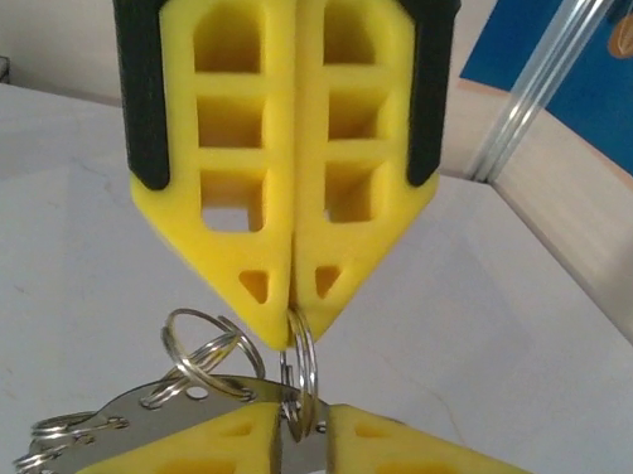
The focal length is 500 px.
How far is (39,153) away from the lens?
0.467 meters

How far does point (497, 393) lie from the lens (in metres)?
0.418

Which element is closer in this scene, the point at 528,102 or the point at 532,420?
the point at 532,420

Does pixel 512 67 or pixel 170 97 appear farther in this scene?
pixel 512 67

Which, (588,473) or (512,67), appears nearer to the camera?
(588,473)

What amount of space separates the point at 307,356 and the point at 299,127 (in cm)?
4.0

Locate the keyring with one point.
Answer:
(155, 397)

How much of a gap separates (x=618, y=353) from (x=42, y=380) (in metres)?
0.548

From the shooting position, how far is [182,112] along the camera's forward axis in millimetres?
73

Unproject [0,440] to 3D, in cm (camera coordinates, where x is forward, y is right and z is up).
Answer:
(25.3, -16.9, -10.9)

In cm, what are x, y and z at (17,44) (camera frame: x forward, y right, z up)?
(59.0, -36.5, 23.5)

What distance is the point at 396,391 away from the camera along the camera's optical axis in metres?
0.380

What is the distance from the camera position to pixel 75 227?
40.2 cm

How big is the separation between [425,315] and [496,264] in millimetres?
178

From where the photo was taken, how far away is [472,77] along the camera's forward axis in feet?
2.490

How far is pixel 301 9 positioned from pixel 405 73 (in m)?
0.019

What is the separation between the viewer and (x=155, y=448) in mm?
71

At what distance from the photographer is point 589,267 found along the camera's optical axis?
661 millimetres
